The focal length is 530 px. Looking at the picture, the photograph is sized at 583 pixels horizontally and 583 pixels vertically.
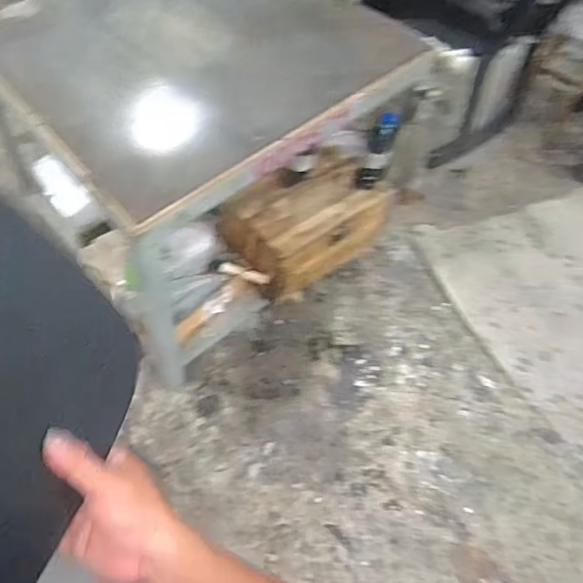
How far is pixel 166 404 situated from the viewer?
141.6 centimetres

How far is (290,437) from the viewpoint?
55.69 inches

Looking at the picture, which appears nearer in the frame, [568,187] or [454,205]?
[454,205]

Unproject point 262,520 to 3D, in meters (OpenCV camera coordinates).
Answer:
(-0.084, 0.541, 1.312)

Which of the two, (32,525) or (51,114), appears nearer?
(32,525)

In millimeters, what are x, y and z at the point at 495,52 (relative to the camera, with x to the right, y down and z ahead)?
(471, -580, 1355)

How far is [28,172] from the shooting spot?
1.493 meters

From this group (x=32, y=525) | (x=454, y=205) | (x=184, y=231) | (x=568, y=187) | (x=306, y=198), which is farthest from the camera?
(x=568, y=187)

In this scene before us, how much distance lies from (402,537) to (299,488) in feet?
0.806

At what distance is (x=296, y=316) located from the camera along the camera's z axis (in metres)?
1.638

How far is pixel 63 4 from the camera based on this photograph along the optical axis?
1345 millimetres

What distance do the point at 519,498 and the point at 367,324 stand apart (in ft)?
1.862

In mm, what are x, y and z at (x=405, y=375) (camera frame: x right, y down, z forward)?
(295, 225, 1583)

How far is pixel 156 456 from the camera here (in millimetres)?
1313

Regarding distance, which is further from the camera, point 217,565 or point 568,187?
point 568,187

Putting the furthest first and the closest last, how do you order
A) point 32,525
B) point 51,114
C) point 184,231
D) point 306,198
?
point 184,231 > point 306,198 > point 51,114 > point 32,525

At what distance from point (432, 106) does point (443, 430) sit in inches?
32.05

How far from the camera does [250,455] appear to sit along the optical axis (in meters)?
1.393

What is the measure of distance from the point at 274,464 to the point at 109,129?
0.920 metres

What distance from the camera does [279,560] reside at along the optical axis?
1.281 m

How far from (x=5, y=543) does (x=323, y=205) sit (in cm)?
106.8

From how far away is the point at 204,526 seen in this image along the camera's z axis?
130.0 centimetres

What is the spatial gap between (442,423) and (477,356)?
0.679ft
